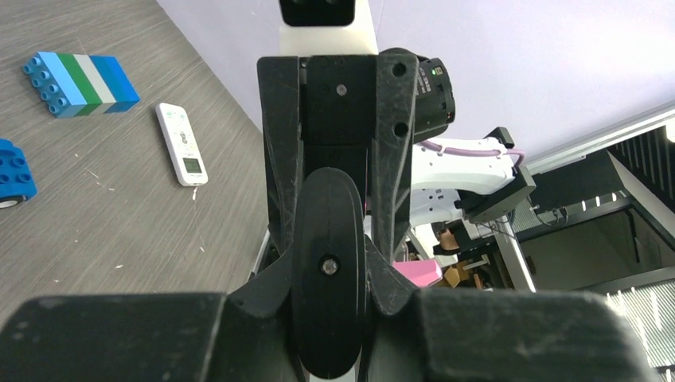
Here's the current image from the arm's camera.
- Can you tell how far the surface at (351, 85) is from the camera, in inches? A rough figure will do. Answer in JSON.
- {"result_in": 8}
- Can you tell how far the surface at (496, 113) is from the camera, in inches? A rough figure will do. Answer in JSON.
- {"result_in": 30}
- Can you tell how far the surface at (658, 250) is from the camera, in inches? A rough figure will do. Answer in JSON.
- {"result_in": 168}
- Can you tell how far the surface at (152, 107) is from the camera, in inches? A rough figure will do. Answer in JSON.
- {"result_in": 21}
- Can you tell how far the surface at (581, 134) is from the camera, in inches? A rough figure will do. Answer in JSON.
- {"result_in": 31}
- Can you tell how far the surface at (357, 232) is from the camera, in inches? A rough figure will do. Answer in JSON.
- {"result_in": 3}
